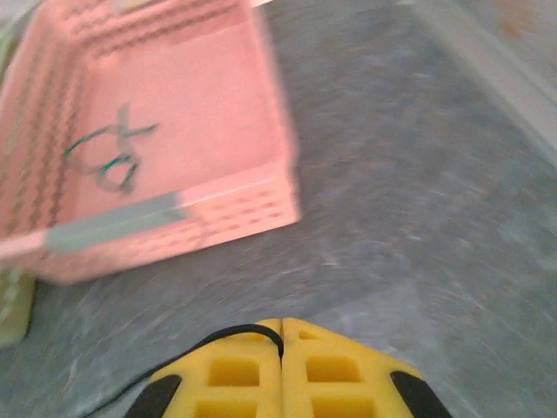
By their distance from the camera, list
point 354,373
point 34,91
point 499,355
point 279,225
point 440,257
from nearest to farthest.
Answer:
point 354,373, point 499,355, point 440,257, point 279,225, point 34,91

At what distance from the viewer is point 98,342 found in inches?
9.37

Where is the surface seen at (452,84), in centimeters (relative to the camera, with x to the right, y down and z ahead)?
(14.5, -10.3, 28.5)

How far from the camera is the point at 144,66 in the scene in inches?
14.96

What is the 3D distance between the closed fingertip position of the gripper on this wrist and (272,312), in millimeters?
135

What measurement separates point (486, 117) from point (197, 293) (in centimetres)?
25.6

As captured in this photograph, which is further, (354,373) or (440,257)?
(440,257)

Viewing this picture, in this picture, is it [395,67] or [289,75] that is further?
[289,75]

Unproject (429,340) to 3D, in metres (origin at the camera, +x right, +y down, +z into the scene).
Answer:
(0.086, 0.078, 0.196)

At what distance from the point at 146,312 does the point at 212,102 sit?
200 mm

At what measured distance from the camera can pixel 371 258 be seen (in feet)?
0.746

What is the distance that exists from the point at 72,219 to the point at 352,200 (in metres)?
0.234

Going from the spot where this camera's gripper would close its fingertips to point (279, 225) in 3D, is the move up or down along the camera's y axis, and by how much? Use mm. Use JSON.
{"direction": "up", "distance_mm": 22}

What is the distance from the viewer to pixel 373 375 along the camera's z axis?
2.46 inches

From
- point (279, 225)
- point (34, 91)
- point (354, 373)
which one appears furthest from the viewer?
point (34, 91)

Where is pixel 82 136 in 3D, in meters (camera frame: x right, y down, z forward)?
(-0.199, -0.069, 0.335)

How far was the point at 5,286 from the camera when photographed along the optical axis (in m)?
0.242

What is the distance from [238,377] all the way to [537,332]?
0.192 m

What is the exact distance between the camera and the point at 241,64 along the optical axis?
0.348 meters

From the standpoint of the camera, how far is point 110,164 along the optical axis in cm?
31.6

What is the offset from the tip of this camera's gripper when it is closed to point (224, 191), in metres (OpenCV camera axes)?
(-0.030, -0.043, 0.082)

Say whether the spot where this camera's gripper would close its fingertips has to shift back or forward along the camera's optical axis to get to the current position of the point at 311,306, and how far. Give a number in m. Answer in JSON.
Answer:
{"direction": "forward", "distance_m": 0.126}

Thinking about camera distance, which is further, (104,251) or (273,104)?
(104,251)

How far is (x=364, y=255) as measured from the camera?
22.9 centimetres

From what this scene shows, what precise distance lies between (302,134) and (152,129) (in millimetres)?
148

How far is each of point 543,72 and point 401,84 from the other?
137mm

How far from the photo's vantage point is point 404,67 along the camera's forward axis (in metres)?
0.307
